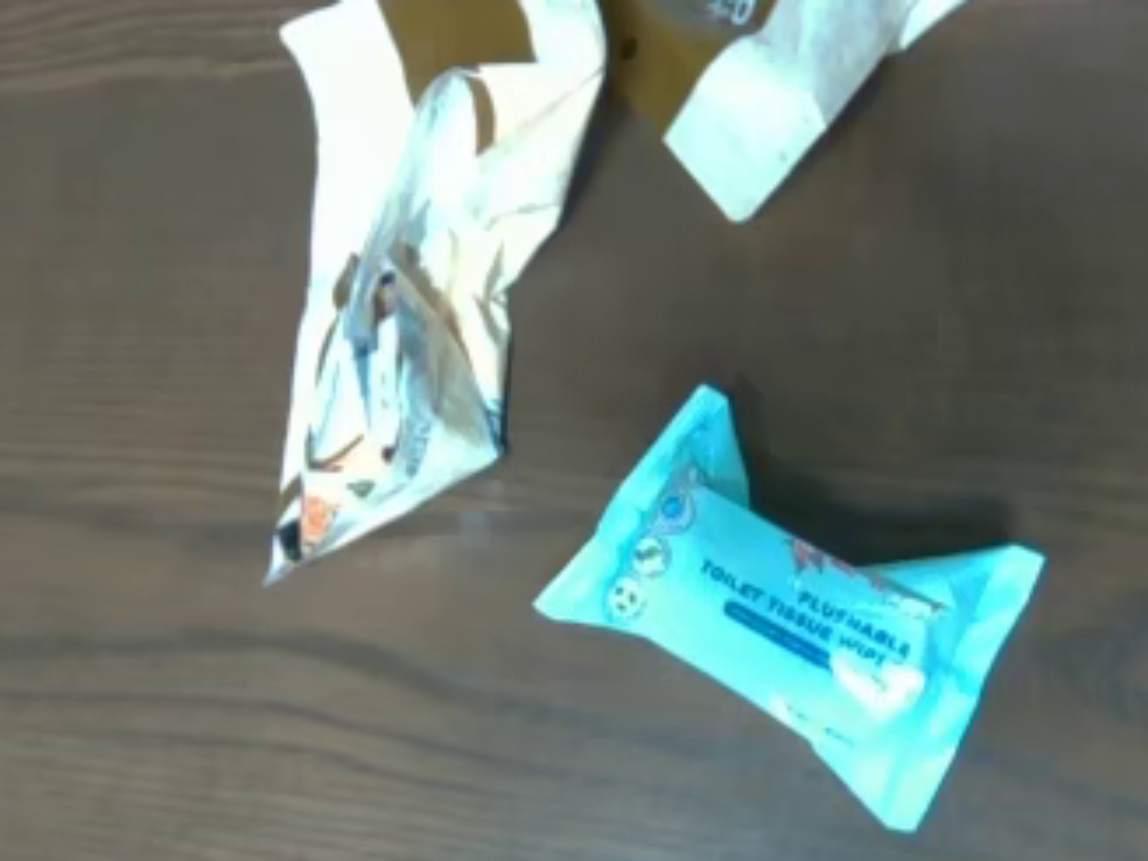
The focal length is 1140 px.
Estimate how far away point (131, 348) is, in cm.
45.8
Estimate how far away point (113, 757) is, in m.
0.426
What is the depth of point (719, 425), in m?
0.334
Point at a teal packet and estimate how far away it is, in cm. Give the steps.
Pixel: (852, 649)
Opposite edges: (623, 481), (977, 699)
Size in the image = √((977 - 623)² + (699 - 481)²) = 416 px
Real size ≈ 11.8 cm
Depth = focal length · real size / size in the image = 1140 · 11.8 / 416 = 32.3 cm
